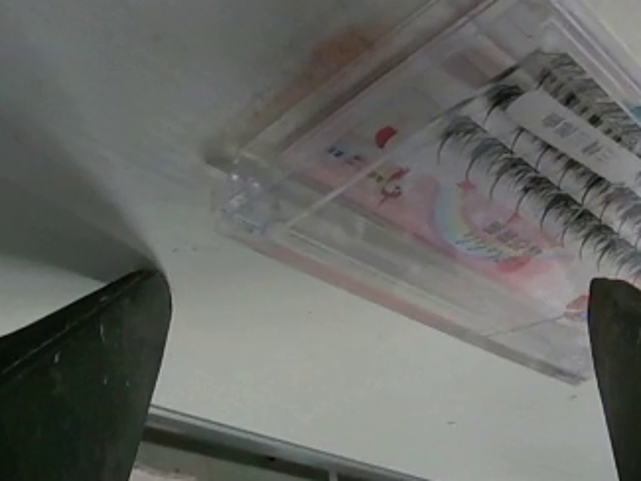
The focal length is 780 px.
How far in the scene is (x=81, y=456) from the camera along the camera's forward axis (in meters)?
0.108

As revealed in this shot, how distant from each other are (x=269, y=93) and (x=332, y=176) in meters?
0.023

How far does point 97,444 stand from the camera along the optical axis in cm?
11.3

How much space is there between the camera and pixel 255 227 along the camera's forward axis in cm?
14.2

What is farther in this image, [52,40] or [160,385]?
[160,385]

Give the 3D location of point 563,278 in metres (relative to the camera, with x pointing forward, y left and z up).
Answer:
(0.173, -0.055, -0.009)

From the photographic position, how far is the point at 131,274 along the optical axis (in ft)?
0.460

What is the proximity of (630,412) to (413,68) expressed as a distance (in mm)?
56

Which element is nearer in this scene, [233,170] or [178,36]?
[178,36]

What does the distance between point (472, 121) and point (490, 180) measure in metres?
0.018

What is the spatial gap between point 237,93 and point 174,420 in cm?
14.2

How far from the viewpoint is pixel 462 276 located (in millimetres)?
167

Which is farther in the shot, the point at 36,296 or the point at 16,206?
the point at 36,296

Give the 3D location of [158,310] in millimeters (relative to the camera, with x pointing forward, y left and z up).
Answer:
(142, 28, -12)

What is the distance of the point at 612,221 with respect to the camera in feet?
0.510

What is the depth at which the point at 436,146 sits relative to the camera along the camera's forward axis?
0.420ft

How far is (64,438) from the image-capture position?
0.102 meters

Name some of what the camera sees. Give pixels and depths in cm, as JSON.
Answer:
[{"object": "packet", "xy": [517, 180], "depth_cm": 13.9}]
